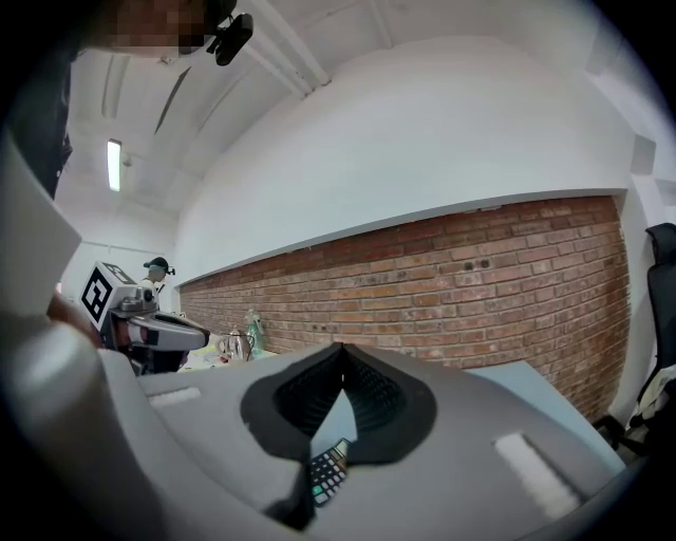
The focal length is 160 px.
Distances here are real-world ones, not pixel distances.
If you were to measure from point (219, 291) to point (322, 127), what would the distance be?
1.742 m

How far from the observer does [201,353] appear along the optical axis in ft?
2.806

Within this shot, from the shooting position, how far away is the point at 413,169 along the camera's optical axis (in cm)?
55.6

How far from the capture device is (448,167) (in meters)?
0.494

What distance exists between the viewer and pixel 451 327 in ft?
1.866

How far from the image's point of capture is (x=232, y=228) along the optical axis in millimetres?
1131

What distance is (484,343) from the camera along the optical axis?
0.496 meters

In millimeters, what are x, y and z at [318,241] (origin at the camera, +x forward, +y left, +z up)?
(796, 120, 132)

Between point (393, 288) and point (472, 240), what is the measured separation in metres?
0.402

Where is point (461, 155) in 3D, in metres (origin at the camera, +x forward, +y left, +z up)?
(0.470, -0.467, 0.440)

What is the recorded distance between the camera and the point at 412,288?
0.657 meters

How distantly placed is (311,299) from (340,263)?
270 mm

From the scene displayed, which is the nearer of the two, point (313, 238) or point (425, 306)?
point (425, 306)

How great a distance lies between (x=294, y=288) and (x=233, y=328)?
2.902 ft

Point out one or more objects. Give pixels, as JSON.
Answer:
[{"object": "calculator", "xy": [329, 471]}]

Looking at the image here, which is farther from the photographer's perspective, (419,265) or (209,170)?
(209,170)

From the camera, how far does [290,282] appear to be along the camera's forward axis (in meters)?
0.968

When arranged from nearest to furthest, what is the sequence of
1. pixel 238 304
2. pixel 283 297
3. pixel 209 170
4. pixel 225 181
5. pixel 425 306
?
pixel 425 306 → pixel 283 297 → pixel 238 304 → pixel 225 181 → pixel 209 170
